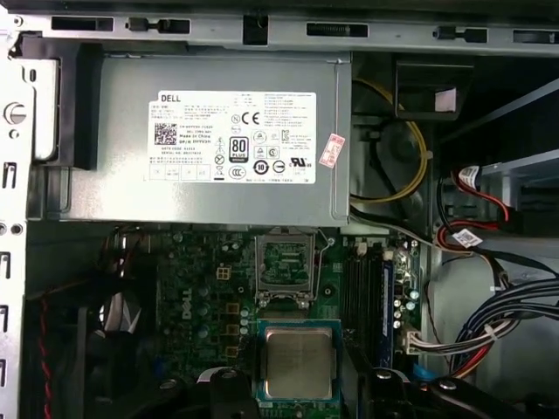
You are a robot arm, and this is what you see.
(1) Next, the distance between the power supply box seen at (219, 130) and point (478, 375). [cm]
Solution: Around 32.3 cm, point to point.
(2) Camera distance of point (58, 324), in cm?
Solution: Point (58, 324) sits about 15.8 cm away.
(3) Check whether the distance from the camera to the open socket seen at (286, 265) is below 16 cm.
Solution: No
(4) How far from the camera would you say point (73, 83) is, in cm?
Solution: Around 14.8 cm.
